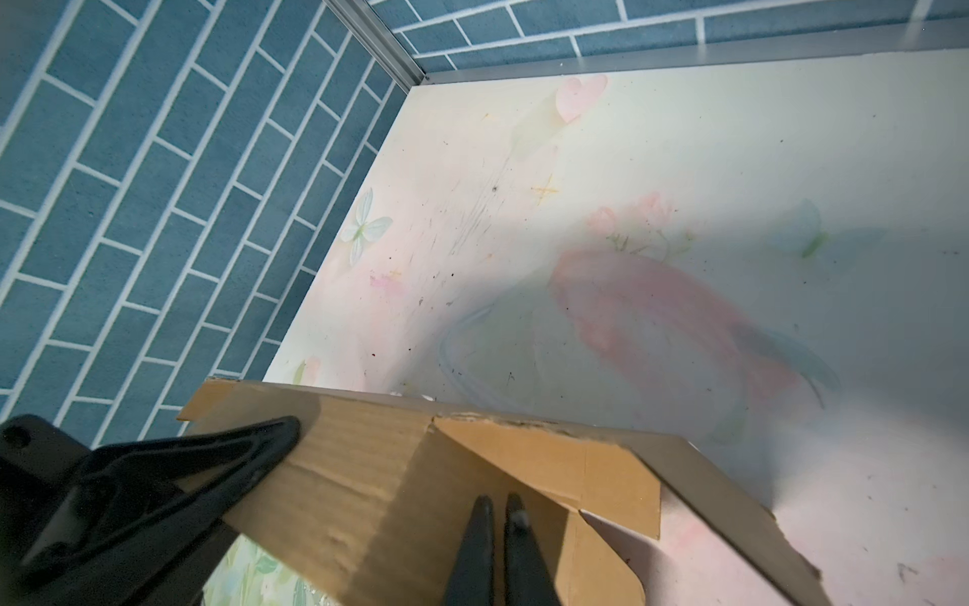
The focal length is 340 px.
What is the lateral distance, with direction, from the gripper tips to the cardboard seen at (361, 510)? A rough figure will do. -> 4cm to the left, approximately.
